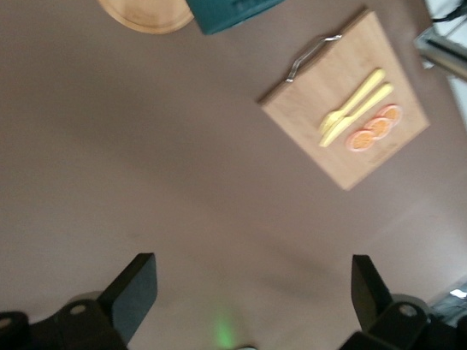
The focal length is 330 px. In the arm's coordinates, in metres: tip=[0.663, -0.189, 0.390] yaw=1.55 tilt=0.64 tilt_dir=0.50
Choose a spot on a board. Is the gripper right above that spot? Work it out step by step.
Board: at (298, 105)
Spot straight below the gripper: (167, 40)
Error right in the picture ≈ 0.196 m
Error up in the picture ≈ -0.137 m
Picture right, in the arm's axes = (cos(yaw), sin(yaw)) = (cos(1.55), sin(1.55)) = (0.021, 1.000)
Picture up, in the arm's axes = (-sin(yaw), cos(yaw)) = (-1.000, 0.021)
Move = error right × picture right + error up × picture up = 0.196 × (0.021, 1.000) + (-0.137) × (-1.000, 0.021) = (0.141, 0.193) m
Goal = tip + move = (0.663, -0.189) + (0.141, 0.193) = (0.804, 0.004) m
Distance to move = √(0.141² + 0.193²) = 0.239 m
Lined up (within 0.02 m)? 0.239 ≥ 0.02, so no
